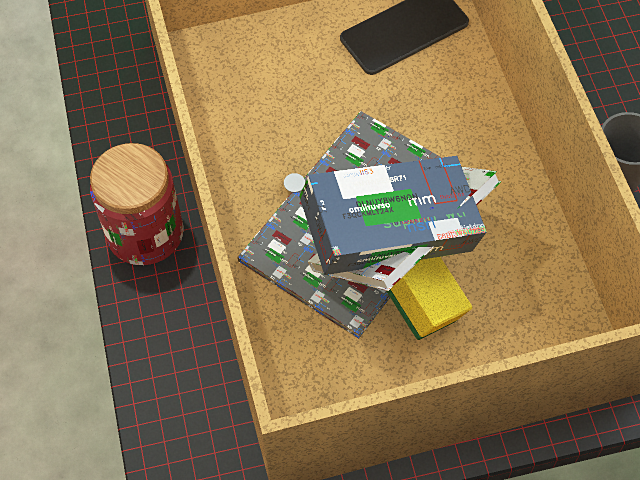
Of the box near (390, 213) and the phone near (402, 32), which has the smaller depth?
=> Of the box near (390, 213) and the phone near (402, 32), the lower depth value goes to the box.
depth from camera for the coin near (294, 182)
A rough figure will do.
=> The camera is separated from the coin near (294, 182) by 1.3 m.
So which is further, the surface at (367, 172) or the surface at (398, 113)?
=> Of the surface at (367, 172) and the surface at (398, 113), the one with the larger depth is the surface at (398, 113).
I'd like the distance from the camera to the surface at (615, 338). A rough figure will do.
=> The depth of the surface at (615, 338) is 1.1 m.
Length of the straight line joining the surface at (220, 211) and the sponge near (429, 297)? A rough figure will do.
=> Measured in 3D, the distance from the surface at (220, 211) to the sponge near (429, 297) is 0.3 m.
